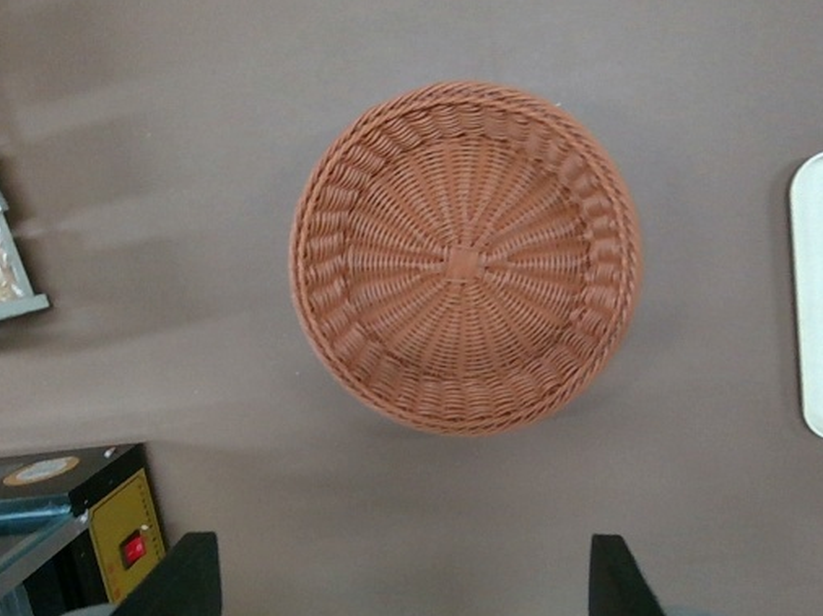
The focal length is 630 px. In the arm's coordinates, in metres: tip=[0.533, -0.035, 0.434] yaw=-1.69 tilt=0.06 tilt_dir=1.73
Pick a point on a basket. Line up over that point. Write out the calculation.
Basket: pixel (465, 257)
Where the gripper would land: (467, 315)
Offset right in the image: about -0.001 m
Offset up in the image: about 0.052 m
Image right, in the arm's axes = (cos(yaw), sin(yaw)) = (cos(-1.69), sin(-1.69)) = (-0.119, -0.993)
Image up, in the arm's axes = (-sin(yaw), cos(yaw)) = (0.993, -0.119)
Move = offset right * image right + offset up * image up = -0.001 * (-0.119, -0.993) + 0.052 * (0.993, -0.119) = (0.052, -0.005) m
Target = tip + move = (0.533, -0.035) + (0.052, -0.005) = (0.585, -0.040) m
Distance to move = sqrt(0.052^2 + (-0.005)^2) = 0.052 m
Lined up before moving (within 0.02 m)? 0.052 >= 0.02, so no
